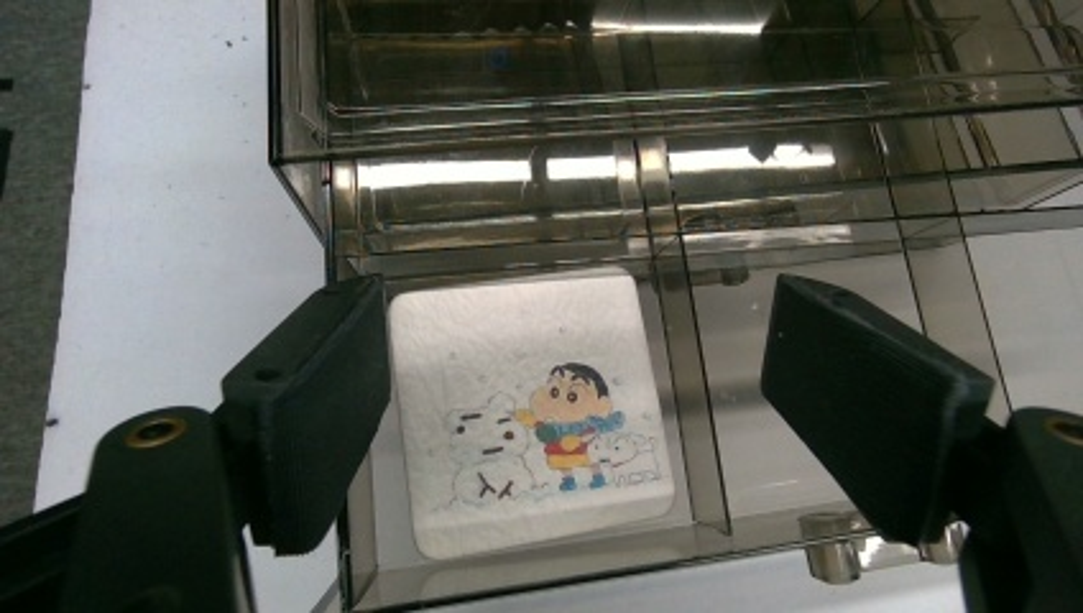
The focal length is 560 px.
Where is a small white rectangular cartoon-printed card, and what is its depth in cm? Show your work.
Position in the image: (524, 376)
Edges: (512, 283), (548, 536)
Span in the image = sqrt((548 - 512)^2 + (536 - 283)^2) = 256 px
True span: about 5.5 cm
Depth = focal length * true span / span in the image = 560 * 5.5 / 256 = 12.0 cm
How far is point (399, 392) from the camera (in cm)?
11.9
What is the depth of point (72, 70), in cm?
88.6
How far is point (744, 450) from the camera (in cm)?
20.0
